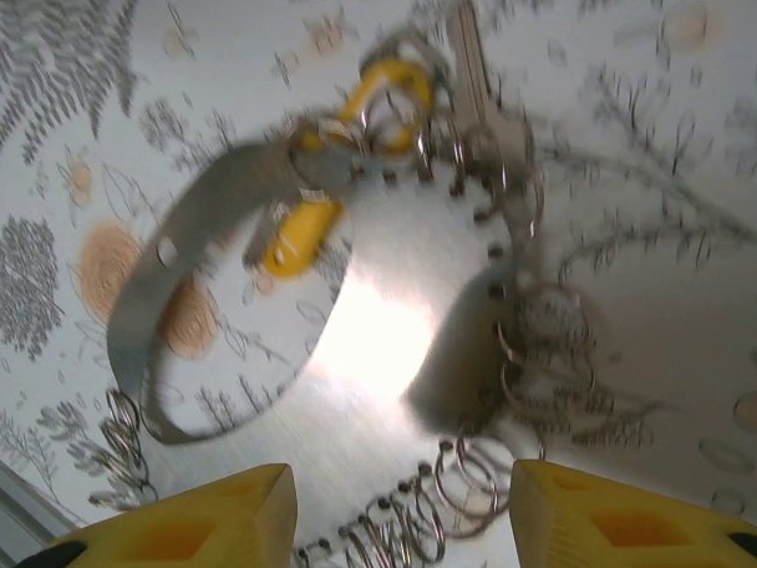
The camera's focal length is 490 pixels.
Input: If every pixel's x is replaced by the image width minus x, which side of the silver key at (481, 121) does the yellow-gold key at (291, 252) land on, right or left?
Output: right
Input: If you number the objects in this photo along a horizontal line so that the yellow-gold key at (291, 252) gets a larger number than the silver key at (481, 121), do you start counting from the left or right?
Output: right
